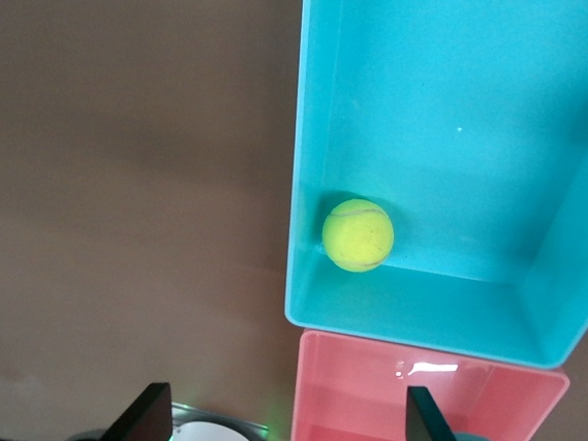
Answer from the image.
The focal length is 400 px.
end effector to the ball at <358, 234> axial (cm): 19
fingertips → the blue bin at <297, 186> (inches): 6
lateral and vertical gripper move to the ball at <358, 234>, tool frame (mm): 46 to the right; 51 up
